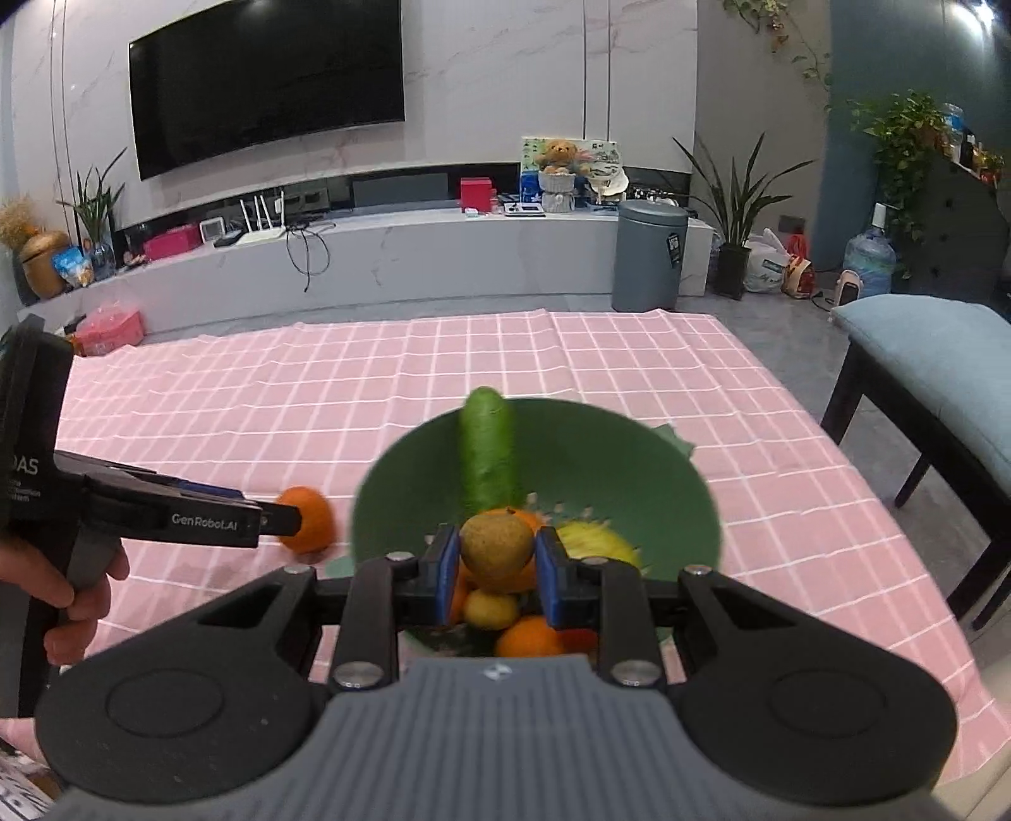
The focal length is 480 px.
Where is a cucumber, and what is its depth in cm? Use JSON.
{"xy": [486, 417], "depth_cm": 27.7}
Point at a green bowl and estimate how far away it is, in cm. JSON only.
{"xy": [581, 457], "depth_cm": 32.0}
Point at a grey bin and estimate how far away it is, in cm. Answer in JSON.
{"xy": [651, 229], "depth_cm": 139.9}
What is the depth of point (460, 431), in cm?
30.5
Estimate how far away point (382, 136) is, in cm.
156.8
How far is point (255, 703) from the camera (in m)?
0.046
